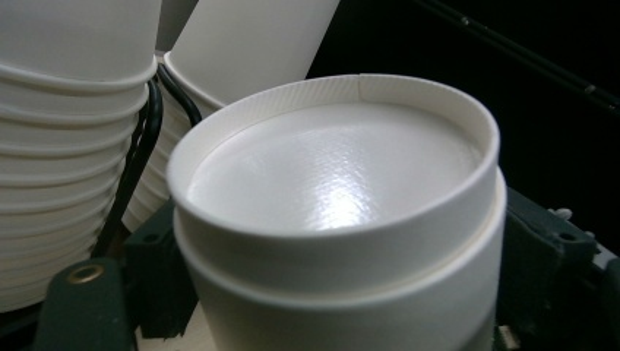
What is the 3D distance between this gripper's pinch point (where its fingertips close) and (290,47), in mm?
105

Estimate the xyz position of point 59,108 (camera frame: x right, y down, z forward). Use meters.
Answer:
(-0.087, -0.023, 0.109)

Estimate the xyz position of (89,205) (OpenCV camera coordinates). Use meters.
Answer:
(-0.107, 0.014, 0.152)

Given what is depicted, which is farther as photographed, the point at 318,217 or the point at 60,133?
the point at 60,133

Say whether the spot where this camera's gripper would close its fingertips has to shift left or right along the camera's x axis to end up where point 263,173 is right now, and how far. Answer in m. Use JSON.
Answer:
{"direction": "left", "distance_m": 0.021}

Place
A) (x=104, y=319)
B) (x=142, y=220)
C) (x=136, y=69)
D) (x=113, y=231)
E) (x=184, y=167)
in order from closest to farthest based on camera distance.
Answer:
1. (x=104, y=319)
2. (x=184, y=167)
3. (x=136, y=69)
4. (x=113, y=231)
5. (x=142, y=220)

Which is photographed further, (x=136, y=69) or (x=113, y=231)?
(x=113, y=231)

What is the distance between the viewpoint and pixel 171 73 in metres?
0.179

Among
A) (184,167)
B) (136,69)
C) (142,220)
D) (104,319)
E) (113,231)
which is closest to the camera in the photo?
(104,319)

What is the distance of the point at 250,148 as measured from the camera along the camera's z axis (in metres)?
0.089

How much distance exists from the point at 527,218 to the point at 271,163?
6.2 centimetres

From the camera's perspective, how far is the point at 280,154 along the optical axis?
3.42 inches

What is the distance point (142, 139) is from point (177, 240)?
3.92 inches

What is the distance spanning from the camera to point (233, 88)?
0.176m

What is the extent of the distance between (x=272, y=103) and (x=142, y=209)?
0.154 meters

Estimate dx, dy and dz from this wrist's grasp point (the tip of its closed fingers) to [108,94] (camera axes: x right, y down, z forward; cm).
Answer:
(-8.6, -3.8, 0.6)

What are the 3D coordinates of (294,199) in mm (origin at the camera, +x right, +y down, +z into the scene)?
(-4, 5, 73)

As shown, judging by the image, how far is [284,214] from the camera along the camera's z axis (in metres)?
0.070

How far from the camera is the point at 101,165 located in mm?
141

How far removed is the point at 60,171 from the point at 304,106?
10.2 cm

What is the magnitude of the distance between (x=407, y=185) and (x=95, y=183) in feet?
0.463

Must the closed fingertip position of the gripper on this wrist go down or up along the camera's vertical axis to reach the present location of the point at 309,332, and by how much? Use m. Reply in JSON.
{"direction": "down", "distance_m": 0.020}

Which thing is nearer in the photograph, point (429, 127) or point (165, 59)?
point (429, 127)

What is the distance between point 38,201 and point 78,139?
0.033 m

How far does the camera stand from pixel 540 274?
0.068 m

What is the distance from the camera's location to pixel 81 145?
0.407ft

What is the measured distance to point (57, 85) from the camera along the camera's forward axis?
10.3cm
